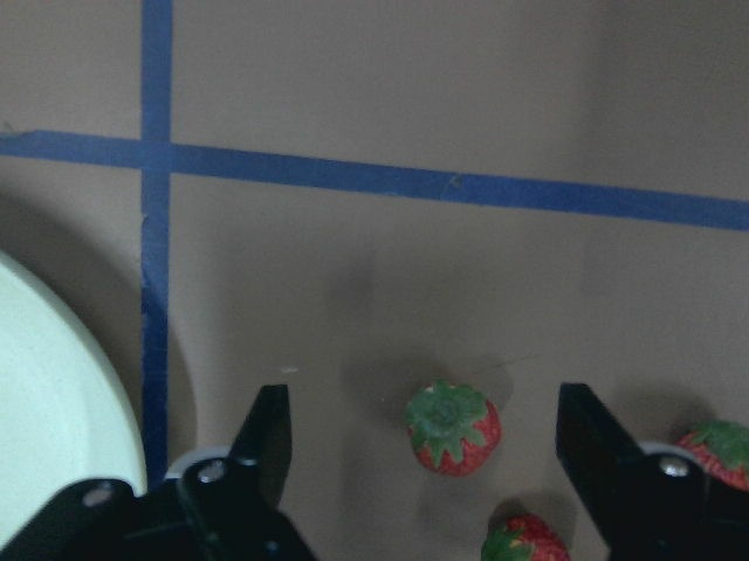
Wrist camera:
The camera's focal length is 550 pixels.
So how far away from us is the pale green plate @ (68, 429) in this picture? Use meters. 0.199 m
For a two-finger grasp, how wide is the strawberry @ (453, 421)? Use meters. 0.030 m
